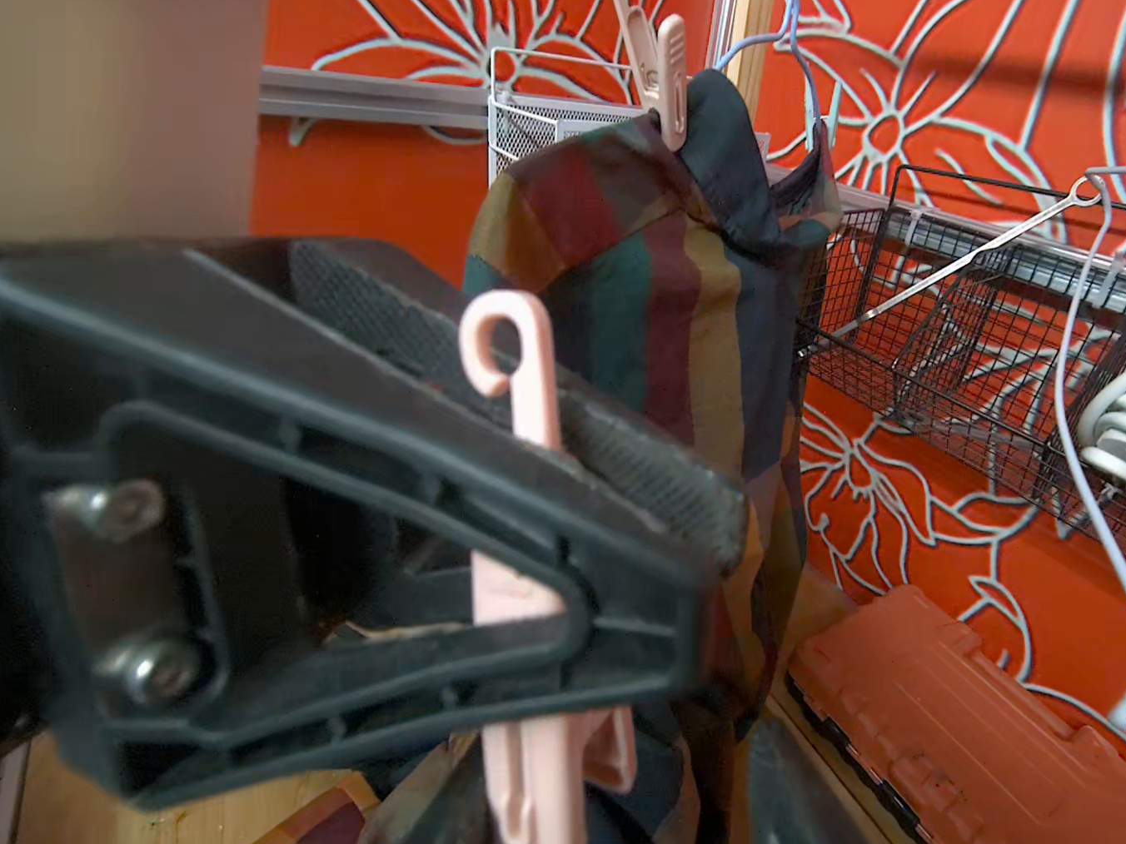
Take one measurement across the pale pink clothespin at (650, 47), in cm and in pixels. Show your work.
True span ≈ 2.8 cm
Edge pixels: (627, 54), (685, 37)
Apparent span = √((685 - 627)² + (54 - 37)²) = 60 px
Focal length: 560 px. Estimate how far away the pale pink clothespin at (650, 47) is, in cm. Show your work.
Distance from the camera = focal length × true span / apparent span = 560 × 2.8 / 60 = 26.1 cm
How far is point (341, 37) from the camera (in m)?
0.466
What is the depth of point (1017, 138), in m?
0.461
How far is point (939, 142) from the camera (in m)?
0.508
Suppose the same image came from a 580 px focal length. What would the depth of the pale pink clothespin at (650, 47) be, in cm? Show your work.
Distance from the camera = focal length × true span / apparent span = 580 × 2.8 / 60 = 27.1 cm
